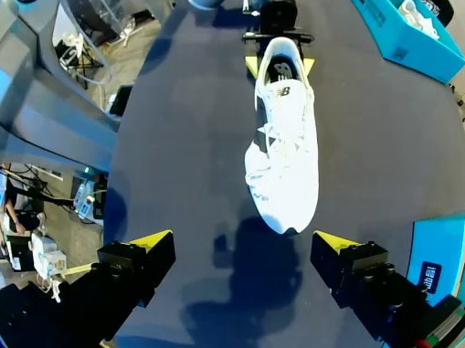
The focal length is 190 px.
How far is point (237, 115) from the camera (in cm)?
34.7
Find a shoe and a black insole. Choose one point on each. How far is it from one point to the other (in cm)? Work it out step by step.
Shoe: pixel (282, 152), depth ≈ 23.8 cm
Black insole: pixel (280, 68), depth ≈ 31.3 cm
Gap across the image ≈ 16.0 cm
Depth gap = 31.3 - 23.8 = 7.5 cm
Straight-line distance = √(gap across the image² + depth gap²) = √(16.0² + 7.5²) = 17.7 cm
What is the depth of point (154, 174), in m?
0.336
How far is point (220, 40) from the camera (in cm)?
40.3
